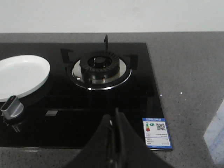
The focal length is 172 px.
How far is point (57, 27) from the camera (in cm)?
71.1
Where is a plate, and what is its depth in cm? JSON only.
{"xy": [22, 76], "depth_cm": 46.7}
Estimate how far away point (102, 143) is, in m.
0.08
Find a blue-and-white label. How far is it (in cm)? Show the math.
Position in the image: (157, 133)
Edge pixels: (155, 117), (159, 149)
Apparent size = √((159 − 155)² + (149 − 117)²) = 32 px
Physical size ≈ 6.5 cm
Depth = focal length × physical size ÷ apparent size = 172 × 6.5 ÷ 32 = 34.9 cm
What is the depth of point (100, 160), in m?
0.07
